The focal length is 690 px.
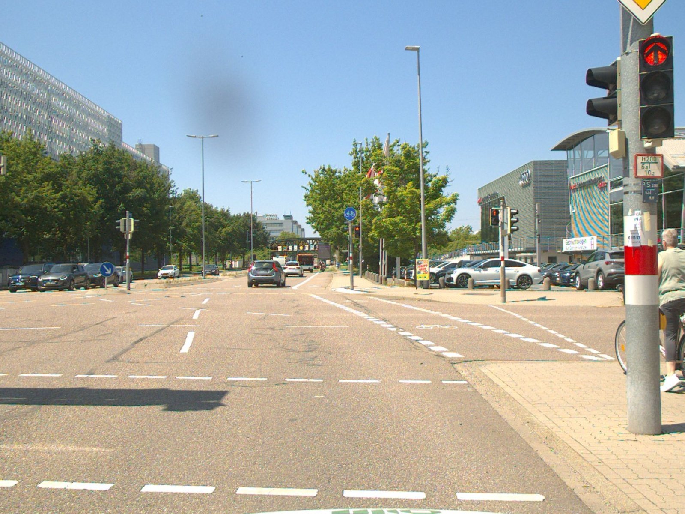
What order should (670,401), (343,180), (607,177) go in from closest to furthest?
1. (670,401)
2. (607,177)
3. (343,180)

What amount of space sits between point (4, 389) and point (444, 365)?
5.46 metres

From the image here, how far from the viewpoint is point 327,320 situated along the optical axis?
16163 millimetres

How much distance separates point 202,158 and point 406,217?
21.2 m

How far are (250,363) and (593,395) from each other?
4.62 m

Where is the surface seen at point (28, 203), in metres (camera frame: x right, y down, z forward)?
(-24.14, -3.95, 53.36)

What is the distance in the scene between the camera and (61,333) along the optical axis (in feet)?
44.6

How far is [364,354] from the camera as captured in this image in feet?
34.9

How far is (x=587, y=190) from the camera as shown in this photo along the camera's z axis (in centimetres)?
5905

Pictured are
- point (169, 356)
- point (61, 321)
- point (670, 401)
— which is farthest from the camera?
point (61, 321)

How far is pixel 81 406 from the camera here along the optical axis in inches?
269

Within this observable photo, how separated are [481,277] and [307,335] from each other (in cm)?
2063

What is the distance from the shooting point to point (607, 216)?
5459 centimetres

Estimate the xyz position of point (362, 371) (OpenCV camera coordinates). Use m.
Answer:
(0.26, 1.43, 9.06)

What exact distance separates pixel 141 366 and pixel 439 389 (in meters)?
4.04

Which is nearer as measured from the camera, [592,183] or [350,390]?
[350,390]

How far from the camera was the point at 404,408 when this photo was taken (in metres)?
7.01

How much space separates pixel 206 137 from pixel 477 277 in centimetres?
2641

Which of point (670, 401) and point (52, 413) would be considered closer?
point (52, 413)

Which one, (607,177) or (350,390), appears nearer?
(350,390)

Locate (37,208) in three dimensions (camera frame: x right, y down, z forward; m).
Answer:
(-25.31, -3.85, 57.71)

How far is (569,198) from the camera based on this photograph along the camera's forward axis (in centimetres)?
6388

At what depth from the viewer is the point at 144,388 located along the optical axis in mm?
7808
